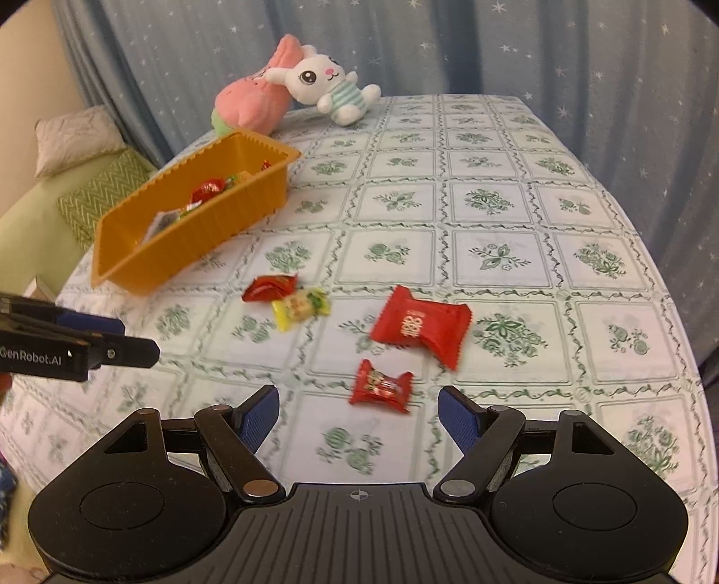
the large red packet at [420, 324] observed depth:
21.7 cm
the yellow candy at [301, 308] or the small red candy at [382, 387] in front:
The small red candy
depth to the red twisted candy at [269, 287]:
27.7 cm
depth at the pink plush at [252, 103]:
46.4 cm
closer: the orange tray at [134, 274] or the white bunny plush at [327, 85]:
The orange tray
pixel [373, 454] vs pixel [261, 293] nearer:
Pixel [373, 454]
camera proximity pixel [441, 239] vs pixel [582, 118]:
Pixel [441, 239]
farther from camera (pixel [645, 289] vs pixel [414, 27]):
Pixel [414, 27]
